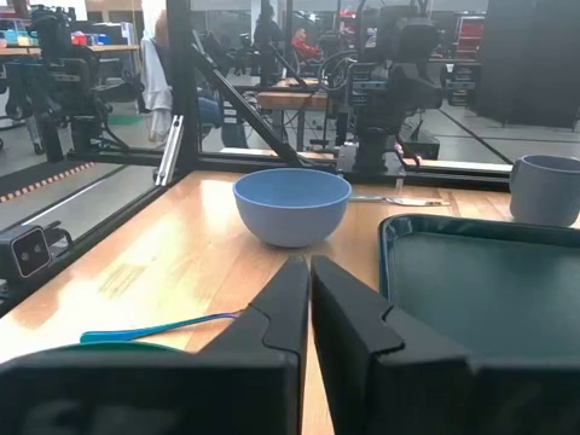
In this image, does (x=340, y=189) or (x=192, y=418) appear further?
(x=340, y=189)

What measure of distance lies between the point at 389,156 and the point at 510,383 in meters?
0.779

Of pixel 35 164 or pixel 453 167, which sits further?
pixel 35 164

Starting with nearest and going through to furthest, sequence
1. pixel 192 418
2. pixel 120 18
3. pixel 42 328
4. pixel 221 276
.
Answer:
pixel 192 418 < pixel 42 328 < pixel 221 276 < pixel 120 18

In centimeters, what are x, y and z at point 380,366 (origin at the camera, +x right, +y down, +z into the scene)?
(1.3, 2.2, 5.8)

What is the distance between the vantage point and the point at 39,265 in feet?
1.284

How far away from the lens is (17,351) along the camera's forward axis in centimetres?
30.7

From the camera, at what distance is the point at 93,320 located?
0.347m

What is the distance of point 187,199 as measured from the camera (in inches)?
24.67

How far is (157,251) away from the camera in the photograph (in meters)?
0.469

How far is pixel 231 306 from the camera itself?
1.239 ft

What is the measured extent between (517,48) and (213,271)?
512.9 cm

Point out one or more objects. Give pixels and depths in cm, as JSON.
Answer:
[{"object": "tray", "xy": [512, 278], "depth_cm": 43.8}]

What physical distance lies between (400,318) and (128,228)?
51.5 centimetres

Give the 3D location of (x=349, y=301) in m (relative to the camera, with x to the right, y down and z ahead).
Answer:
(0.012, 0.017, 0.078)

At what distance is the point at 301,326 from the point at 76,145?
33.08 inches

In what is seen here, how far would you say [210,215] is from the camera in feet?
1.884

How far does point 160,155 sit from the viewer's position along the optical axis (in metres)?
0.772
